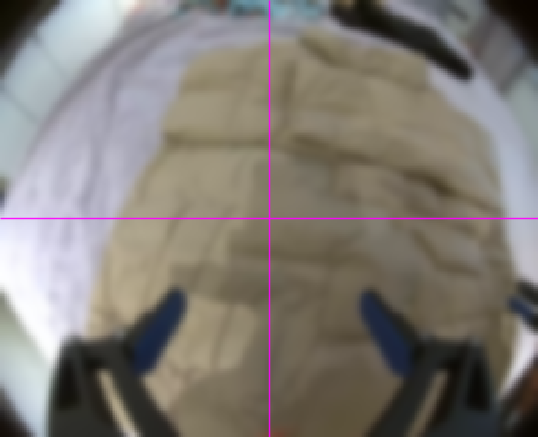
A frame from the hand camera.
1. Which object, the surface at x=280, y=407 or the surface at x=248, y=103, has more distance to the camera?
the surface at x=248, y=103
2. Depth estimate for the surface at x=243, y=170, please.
19.4 centimetres
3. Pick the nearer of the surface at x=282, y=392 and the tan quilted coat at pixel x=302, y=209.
the surface at x=282, y=392
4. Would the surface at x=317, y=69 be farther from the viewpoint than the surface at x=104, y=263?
yes
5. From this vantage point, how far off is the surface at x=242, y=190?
18.7 centimetres
